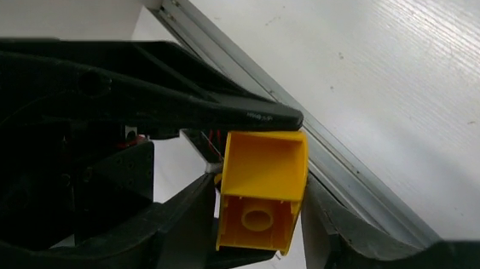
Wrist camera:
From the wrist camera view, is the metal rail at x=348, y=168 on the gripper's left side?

No

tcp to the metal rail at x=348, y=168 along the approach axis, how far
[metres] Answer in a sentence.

Along the gripper's pointing direction, the metal rail at x=348, y=168 lies ahead of the fingertips by 0.160 metres.

